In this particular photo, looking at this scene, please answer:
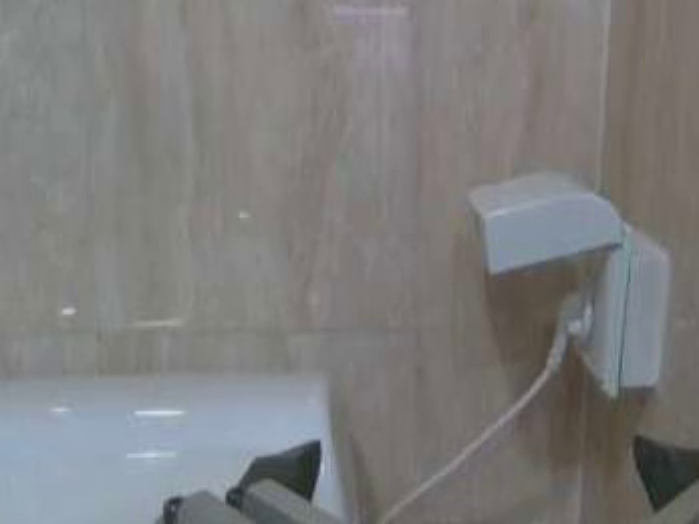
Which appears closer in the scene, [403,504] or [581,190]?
[581,190]

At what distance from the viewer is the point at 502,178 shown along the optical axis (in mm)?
623

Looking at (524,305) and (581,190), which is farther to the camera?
(524,305)

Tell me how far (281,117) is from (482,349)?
0.260m

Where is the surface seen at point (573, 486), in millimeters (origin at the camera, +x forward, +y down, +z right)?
(664, 179, 237)

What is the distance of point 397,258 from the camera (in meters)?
0.638

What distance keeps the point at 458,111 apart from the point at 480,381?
0.681 ft

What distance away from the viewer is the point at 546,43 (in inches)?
22.95

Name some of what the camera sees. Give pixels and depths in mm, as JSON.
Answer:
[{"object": "white wall socket", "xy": [609, 311], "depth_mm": 507}]

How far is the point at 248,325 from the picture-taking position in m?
0.643

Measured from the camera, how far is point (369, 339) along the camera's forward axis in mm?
649

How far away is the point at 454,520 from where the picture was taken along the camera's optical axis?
671mm

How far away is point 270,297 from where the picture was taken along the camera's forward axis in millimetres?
640

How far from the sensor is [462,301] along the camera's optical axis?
0.647m

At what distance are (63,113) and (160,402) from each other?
23.1 centimetres

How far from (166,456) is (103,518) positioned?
6.4cm

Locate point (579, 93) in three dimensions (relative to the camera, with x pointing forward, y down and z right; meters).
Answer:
(0.592, -0.120, 0.218)
